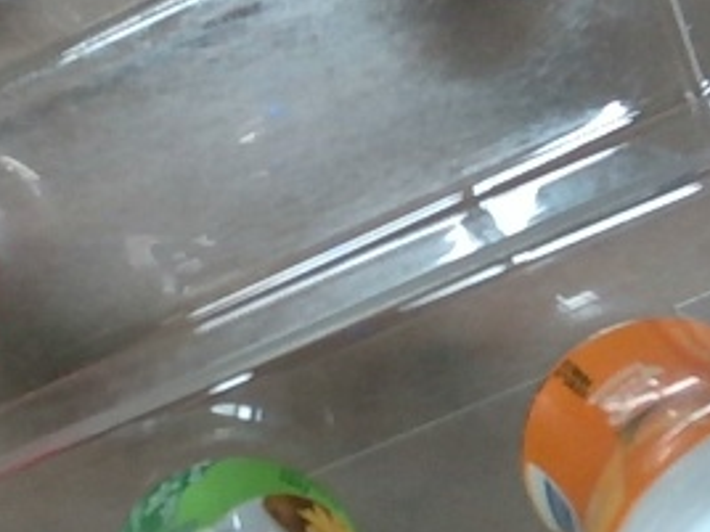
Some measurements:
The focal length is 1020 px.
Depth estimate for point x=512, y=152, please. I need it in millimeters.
344 mm
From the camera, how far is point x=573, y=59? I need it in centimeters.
34.1 cm
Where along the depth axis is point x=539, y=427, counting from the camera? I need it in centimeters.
19.1 cm
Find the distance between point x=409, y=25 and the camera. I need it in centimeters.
33.7 cm
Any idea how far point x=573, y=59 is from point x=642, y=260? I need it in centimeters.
7.1 cm
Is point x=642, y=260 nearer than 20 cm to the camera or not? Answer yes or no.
no
